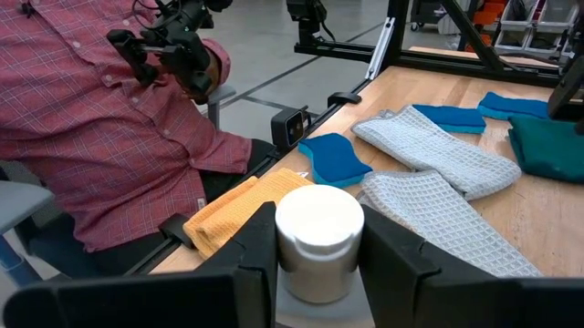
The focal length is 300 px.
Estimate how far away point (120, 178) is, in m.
0.596
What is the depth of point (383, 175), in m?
0.323
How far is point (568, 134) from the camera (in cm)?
39.7
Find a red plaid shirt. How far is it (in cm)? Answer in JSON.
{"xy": [116, 141], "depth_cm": 58.7}
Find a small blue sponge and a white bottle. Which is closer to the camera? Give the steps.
Small blue sponge: at (339, 169), depth ~ 37.8 cm
White bottle: at (319, 212), depth ~ 9.6 cm
Comparison: 9.6 < 37.8
Closer to the camera: white bottle
